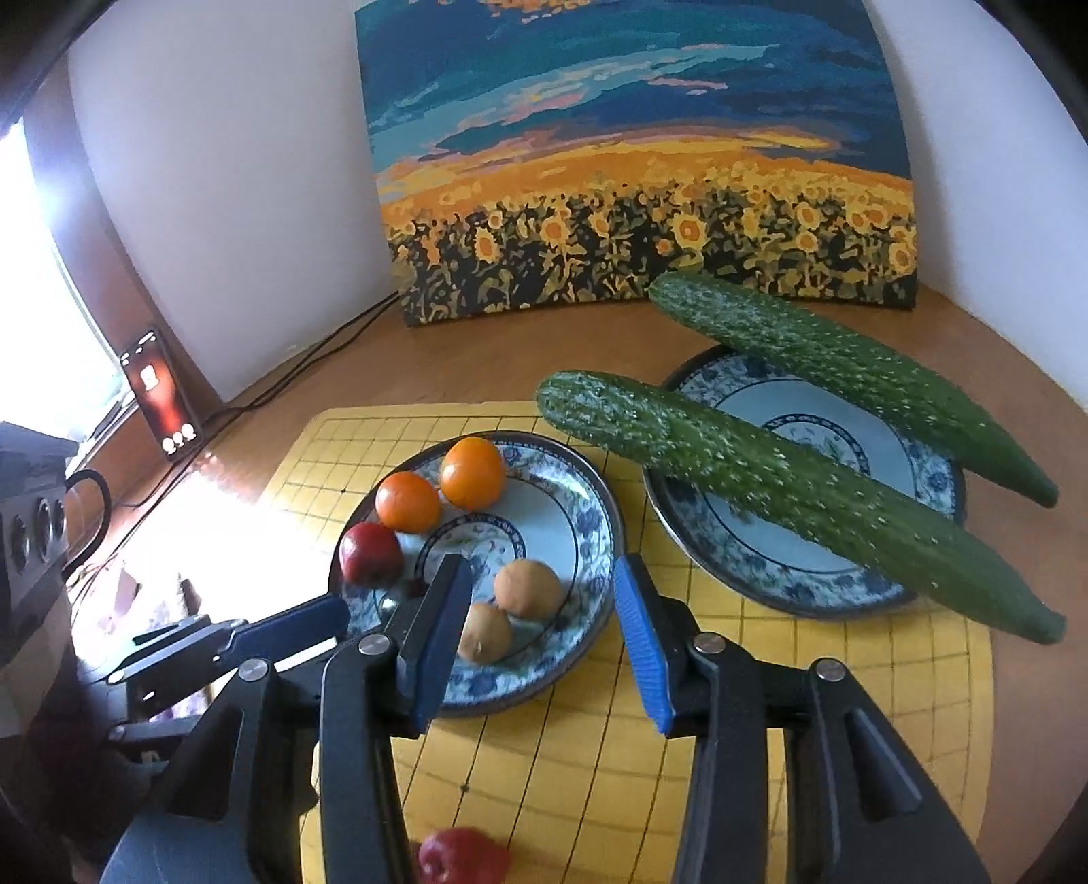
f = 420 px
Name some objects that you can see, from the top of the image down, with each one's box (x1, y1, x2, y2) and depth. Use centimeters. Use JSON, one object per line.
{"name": "blue and white plate", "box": [644, 346, 964, 619], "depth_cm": 15.3}
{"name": "green cucumber", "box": [537, 371, 1065, 643], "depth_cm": 11.1}
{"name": "blue and white plate", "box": [329, 431, 624, 717], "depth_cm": 20.2}
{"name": "orange fruit", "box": [439, 437, 506, 511], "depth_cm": 19.1}
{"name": "orange fruit", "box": [375, 471, 441, 534], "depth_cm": 19.2}
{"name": "red fruit", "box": [339, 522, 403, 588], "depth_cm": 17.7}
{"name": "brown kiwi", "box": [494, 559, 566, 622], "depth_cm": 15.6}
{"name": "brown kiwi", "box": [458, 602, 513, 665], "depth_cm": 14.6}

